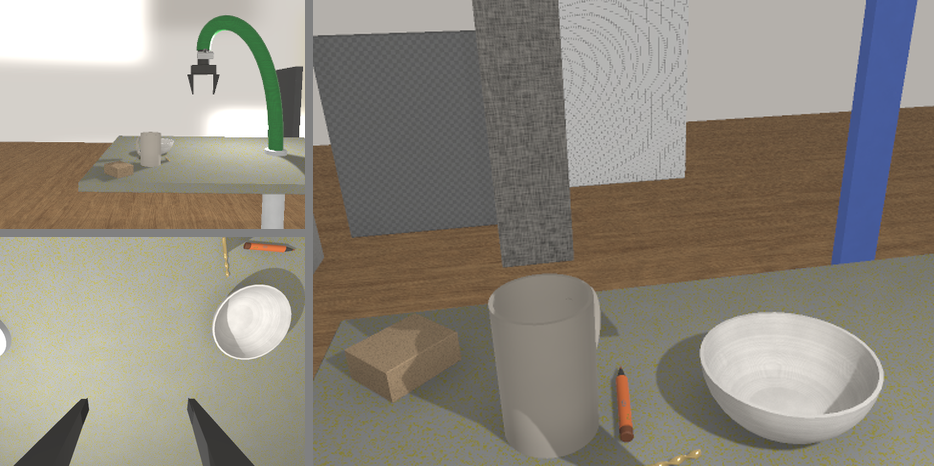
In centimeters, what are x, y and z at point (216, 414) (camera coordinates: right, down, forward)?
(15.7, 15.5, 49.6)

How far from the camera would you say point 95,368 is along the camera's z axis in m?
0.440

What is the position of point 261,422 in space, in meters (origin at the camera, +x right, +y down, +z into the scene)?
(0.275, 0.179, 0.510)

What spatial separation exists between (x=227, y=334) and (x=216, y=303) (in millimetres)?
67

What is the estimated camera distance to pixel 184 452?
0.545 meters

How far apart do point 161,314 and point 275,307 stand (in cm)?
21.0

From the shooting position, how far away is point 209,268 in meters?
0.366

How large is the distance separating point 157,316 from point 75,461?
1.510 feet

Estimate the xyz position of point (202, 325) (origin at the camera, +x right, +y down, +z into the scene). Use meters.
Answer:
(0.102, -0.053, 0.407)

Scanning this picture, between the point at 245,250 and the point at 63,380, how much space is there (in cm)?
45.2

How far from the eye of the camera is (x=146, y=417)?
0.495 meters

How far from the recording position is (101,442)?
0.524 meters

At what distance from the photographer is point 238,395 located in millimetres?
476

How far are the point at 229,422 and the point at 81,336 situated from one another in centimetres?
41.3

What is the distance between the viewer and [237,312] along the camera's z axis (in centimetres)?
39.4

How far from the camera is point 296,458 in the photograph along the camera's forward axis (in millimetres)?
562

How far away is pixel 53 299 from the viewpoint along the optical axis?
0.380m
